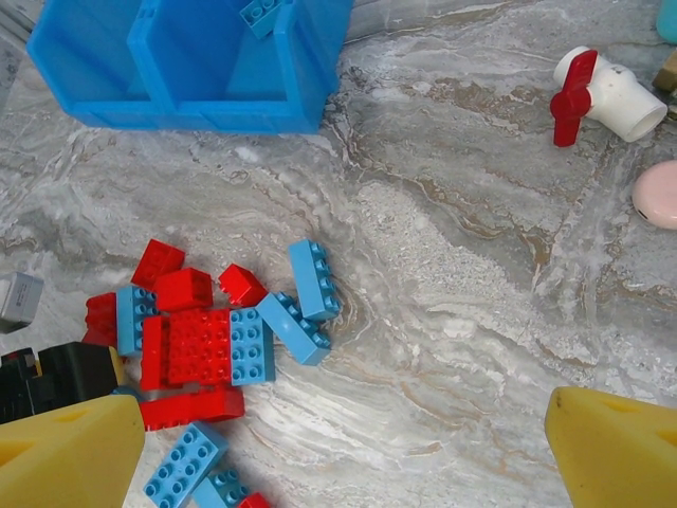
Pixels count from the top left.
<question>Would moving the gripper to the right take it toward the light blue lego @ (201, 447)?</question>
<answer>no</answer>
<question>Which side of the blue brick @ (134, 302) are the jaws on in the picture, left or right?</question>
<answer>right</answer>
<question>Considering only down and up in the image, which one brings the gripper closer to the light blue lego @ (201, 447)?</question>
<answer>down</answer>
